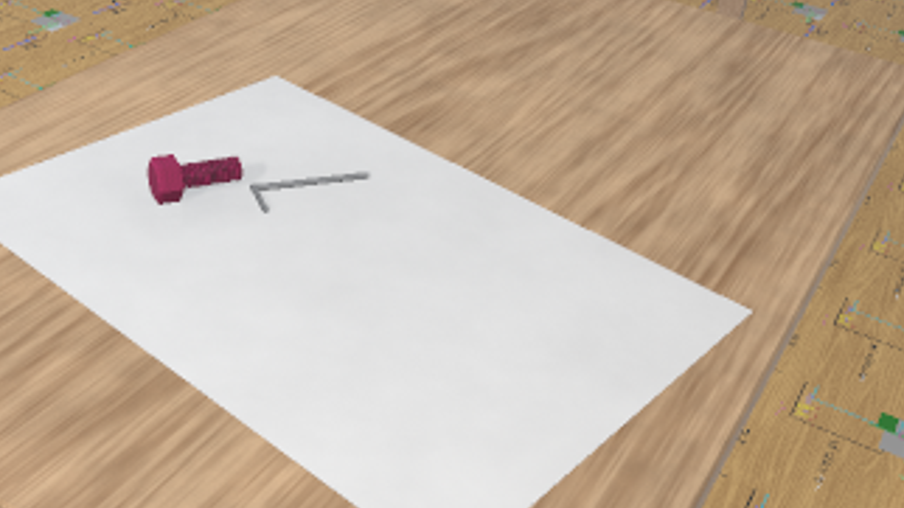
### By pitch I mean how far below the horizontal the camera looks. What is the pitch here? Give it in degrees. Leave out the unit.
33

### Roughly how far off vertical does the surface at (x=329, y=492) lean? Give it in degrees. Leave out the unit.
89

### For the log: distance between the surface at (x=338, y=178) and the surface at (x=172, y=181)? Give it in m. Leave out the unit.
0.11

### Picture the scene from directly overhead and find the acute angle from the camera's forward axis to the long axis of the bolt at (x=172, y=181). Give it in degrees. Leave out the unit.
56

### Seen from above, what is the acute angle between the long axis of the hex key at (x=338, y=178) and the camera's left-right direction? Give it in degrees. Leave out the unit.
24

